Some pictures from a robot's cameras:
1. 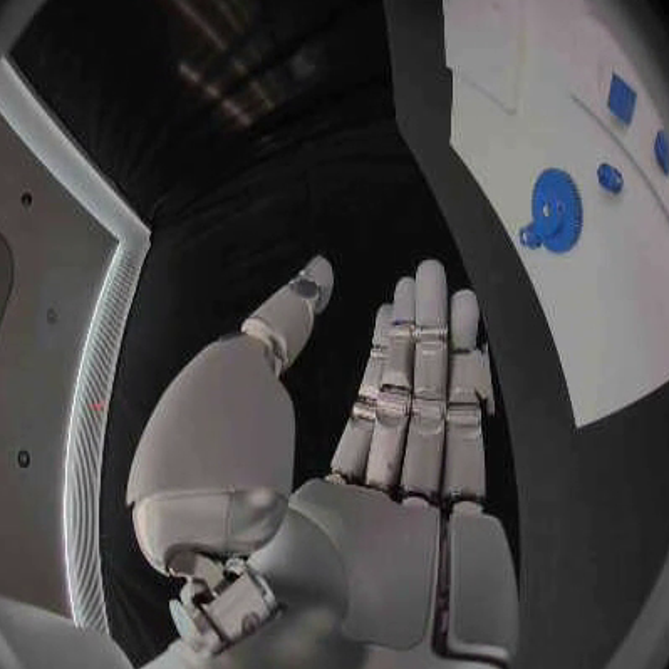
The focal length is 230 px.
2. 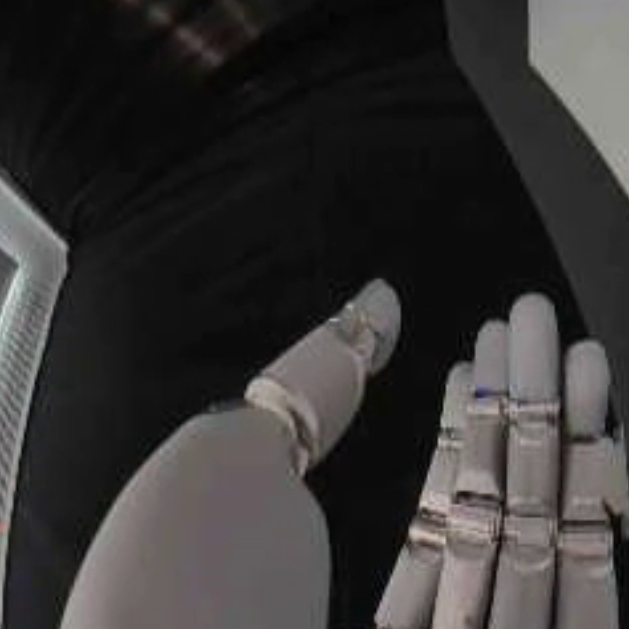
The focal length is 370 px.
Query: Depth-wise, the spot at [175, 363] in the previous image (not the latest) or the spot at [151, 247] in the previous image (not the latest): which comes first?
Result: The spot at [175, 363] in the previous image (not the latest).
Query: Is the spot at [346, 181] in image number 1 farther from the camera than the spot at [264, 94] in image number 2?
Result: No.
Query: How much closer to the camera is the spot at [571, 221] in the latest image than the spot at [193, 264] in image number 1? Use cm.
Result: 88 centimetres.
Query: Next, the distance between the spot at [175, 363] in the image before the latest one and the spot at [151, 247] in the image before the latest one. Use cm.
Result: 88 centimetres.
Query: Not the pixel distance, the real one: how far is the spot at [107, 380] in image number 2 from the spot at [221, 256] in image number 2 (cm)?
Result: 57 centimetres.
